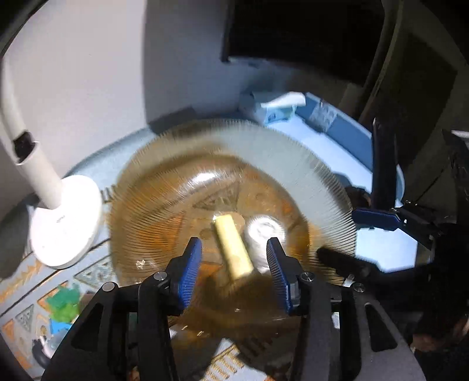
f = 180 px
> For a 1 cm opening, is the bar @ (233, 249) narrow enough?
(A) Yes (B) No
(B) No
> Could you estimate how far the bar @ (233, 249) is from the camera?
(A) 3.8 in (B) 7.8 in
(B) 7.8 in
